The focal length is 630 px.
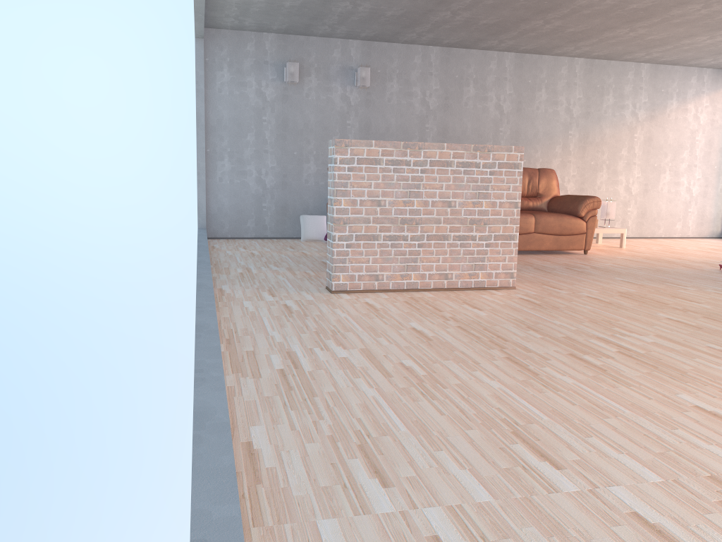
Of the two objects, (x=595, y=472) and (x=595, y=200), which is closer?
(x=595, y=472)

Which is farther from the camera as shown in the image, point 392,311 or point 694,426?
point 392,311

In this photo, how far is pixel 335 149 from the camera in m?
4.21

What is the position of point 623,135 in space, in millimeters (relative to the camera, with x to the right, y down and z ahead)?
(3723, -1924, 8864)

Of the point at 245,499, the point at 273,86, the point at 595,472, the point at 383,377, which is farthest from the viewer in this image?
the point at 273,86

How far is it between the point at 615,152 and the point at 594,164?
1.26 ft

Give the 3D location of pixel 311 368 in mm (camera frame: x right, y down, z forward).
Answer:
(-210, 415, 2677)

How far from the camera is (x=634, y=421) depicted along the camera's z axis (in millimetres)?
2169

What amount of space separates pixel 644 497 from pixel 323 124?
6.72 metres

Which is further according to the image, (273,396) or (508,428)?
(273,396)

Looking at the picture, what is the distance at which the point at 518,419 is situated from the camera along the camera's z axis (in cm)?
216

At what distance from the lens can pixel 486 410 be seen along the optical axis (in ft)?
7.35

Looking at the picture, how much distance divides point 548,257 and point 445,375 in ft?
14.6

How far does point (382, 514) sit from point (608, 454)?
80 cm

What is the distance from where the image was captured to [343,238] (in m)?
4.32

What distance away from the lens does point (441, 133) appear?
26.9ft

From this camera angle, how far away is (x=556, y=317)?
379cm

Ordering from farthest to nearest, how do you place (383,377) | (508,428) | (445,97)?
(445,97), (383,377), (508,428)

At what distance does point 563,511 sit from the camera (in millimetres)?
1569

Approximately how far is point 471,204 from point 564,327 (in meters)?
1.33

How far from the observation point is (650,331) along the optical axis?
137 inches

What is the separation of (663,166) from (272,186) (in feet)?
18.6

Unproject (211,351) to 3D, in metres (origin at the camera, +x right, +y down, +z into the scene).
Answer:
(-0.57, 0.31, 2.39)
